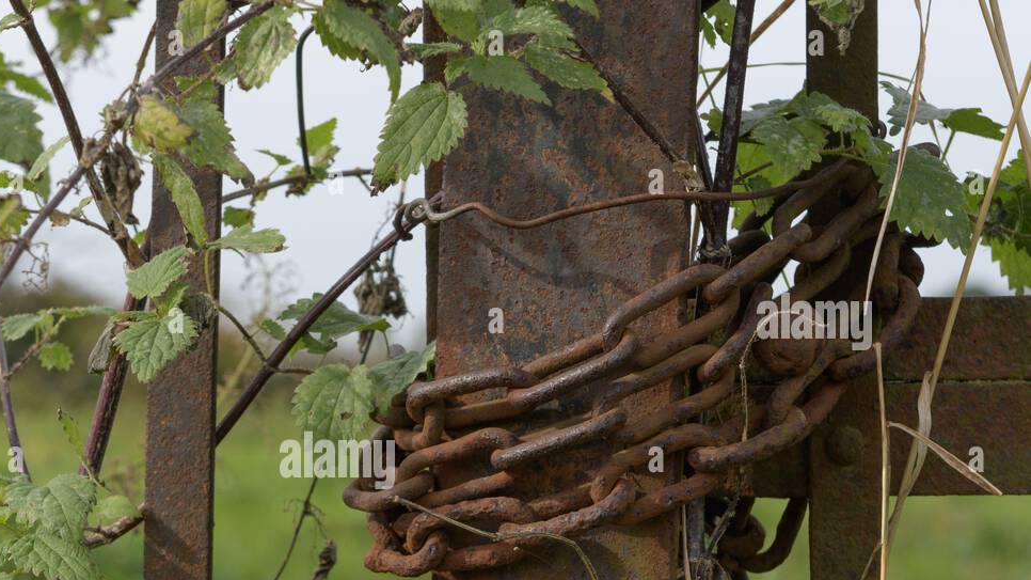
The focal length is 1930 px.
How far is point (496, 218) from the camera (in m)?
1.119
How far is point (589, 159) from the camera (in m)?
1.130
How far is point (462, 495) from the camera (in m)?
1.125
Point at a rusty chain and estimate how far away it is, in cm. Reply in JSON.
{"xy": [622, 364], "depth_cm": 108.5}
